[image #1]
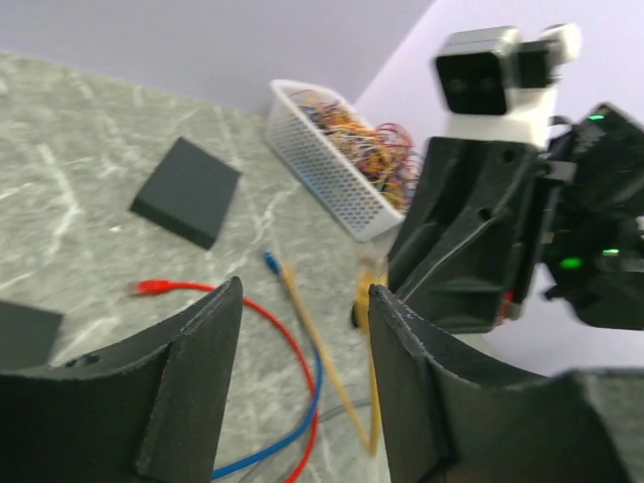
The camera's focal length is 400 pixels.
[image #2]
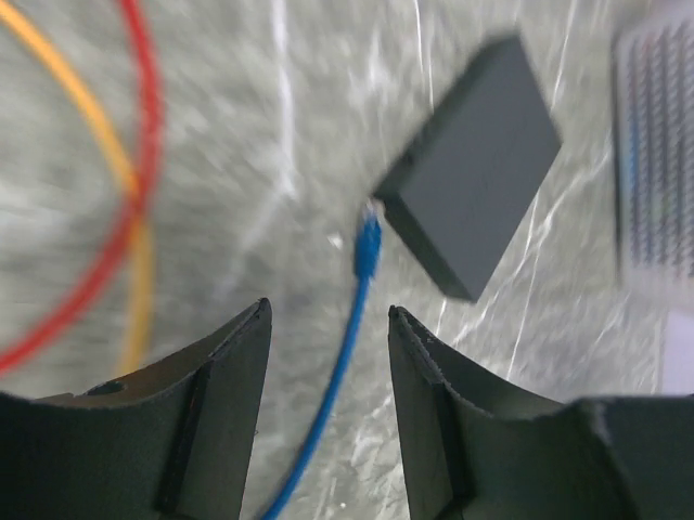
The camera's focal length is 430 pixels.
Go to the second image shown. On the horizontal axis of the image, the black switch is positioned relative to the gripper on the right.
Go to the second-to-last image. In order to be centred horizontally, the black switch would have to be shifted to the right.
